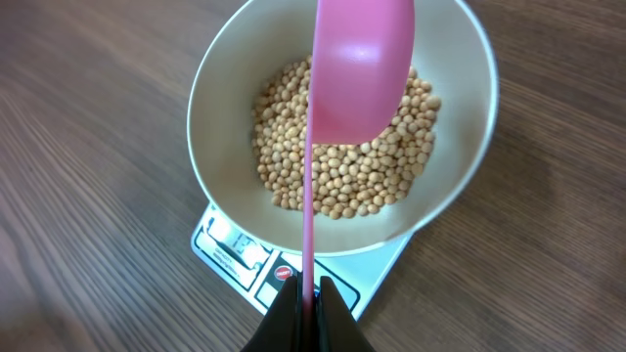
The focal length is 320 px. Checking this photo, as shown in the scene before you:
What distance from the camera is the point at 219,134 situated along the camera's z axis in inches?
8.30

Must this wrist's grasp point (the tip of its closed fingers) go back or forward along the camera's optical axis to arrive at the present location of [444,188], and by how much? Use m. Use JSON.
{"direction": "forward", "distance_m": 0.060}

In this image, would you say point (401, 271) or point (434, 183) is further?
point (401, 271)

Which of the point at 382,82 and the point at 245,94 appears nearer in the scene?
the point at 382,82

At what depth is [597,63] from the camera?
22.4cm

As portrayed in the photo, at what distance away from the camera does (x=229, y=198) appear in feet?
0.614

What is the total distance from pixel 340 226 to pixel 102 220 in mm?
270

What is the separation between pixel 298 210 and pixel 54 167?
0.333 meters

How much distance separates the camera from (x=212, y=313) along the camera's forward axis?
0.892 feet

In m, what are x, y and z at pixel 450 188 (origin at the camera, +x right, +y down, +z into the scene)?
(0.066, 0.006, 0.148)

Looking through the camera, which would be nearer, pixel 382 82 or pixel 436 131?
pixel 382 82

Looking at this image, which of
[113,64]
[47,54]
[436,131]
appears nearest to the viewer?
[436,131]

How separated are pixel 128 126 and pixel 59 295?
19.1 centimetres

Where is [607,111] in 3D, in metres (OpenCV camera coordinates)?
(0.205, -0.044, 0.216)

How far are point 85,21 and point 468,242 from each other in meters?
0.509

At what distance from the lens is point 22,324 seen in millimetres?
335

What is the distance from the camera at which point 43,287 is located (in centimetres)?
33.7

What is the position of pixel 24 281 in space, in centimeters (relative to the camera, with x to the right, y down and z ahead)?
(-31.4, 11.7, 34.6)

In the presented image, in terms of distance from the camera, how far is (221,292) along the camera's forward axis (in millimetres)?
274

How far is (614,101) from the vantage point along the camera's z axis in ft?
0.708

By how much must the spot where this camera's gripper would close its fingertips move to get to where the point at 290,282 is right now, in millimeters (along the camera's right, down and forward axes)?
(-5, -6, -9)

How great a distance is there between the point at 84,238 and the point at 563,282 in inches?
16.70

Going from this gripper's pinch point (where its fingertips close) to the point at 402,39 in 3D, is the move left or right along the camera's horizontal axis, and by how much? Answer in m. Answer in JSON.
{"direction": "right", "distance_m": 0.029}

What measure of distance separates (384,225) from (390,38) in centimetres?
11.2

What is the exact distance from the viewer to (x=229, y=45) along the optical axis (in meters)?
0.204

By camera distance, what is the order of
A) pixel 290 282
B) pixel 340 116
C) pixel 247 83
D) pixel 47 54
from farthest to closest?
pixel 47 54
pixel 247 83
pixel 340 116
pixel 290 282

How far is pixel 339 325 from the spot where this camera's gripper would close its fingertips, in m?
0.032
